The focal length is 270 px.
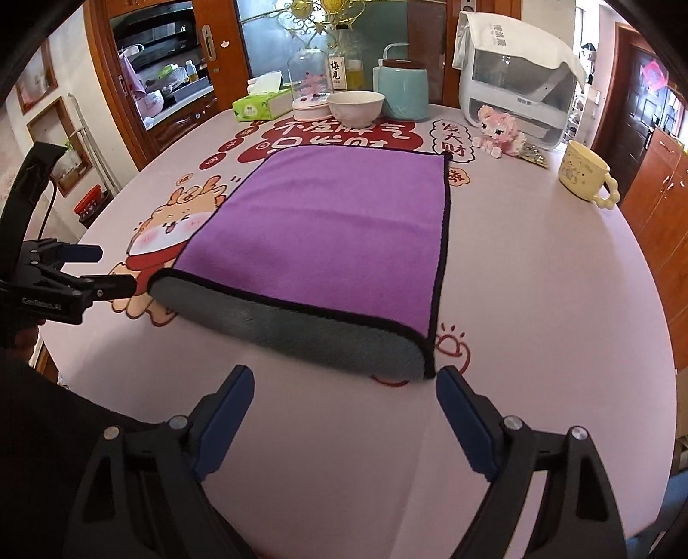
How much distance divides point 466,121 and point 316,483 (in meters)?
0.693

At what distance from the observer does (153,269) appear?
0.894 feet

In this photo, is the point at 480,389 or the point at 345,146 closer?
the point at 480,389

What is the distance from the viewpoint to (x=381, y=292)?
22.6cm

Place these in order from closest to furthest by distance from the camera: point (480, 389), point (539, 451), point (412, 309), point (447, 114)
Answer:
point (539, 451) → point (480, 389) → point (412, 309) → point (447, 114)

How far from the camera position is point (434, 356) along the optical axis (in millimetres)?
178

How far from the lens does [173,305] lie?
0.227 meters

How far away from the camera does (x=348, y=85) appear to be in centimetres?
50.7

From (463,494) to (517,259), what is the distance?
233mm

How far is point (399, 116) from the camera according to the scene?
1.440 ft

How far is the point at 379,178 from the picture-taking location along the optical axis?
32.0 centimetres

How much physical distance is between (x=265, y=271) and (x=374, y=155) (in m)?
0.252

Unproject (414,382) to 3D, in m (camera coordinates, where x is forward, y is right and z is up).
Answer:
(0.185, 0.052, -0.065)

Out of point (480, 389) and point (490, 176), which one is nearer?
point (480, 389)

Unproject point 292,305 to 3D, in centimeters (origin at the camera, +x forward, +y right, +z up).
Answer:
(20.9, -4.2, -0.8)

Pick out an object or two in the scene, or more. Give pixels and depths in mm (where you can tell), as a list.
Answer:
- yellow mug [585,176]
- folded purple towel [327,232]: 270 mm

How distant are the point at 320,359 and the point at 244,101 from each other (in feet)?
2.148

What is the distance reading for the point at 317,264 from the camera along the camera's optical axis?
24.7 centimetres
